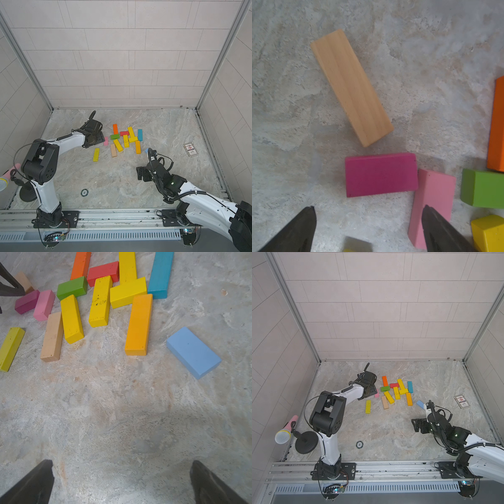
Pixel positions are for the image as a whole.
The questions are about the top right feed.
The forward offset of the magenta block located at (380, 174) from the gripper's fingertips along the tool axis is 2.2 cm.
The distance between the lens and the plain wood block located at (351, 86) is 11.0 cm.
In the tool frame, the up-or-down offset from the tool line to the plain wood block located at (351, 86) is 6.8 cm up.
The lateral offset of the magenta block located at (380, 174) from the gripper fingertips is 0.9 cm right.
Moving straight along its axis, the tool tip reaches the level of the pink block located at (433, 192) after 1.9 cm.
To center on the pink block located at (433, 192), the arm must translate right.
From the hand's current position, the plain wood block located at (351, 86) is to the left.
